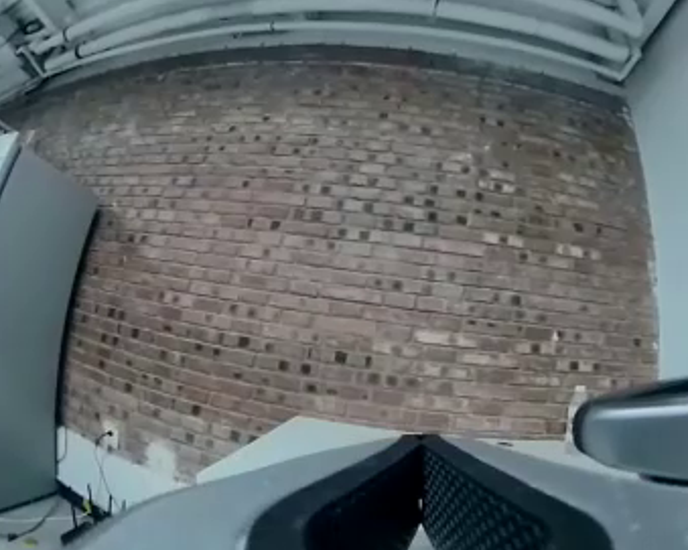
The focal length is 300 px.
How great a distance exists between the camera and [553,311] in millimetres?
985

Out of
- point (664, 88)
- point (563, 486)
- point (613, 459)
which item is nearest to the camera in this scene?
point (563, 486)

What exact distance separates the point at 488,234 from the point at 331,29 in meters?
1.317

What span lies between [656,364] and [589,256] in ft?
1.887

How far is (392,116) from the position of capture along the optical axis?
1.314 metres

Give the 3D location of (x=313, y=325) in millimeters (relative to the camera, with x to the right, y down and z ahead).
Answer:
(-115, 185, 1140)

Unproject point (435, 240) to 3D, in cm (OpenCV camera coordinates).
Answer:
(34.5, -13.6, 113.6)

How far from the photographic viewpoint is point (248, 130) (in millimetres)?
1426

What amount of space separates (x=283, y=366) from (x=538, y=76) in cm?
189.1

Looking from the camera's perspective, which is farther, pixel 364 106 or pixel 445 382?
pixel 364 106

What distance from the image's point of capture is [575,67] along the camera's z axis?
3.967ft

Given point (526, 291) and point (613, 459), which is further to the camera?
point (526, 291)

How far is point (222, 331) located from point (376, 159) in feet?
3.065

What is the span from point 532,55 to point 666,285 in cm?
137.4

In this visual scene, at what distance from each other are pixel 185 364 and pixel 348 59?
162.4cm

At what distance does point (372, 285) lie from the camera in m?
1.138

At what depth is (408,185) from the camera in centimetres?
121.1

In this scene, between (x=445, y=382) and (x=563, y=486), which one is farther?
(x=445, y=382)

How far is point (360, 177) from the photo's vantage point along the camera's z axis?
125.8 centimetres

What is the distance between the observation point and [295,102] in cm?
142.7

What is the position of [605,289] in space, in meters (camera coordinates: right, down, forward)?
(1.055, 0.052, 0.959)

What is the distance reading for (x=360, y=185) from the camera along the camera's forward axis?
1.248 meters

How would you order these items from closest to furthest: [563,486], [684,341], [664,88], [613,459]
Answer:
[563,486]
[613,459]
[684,341]
[664,88]
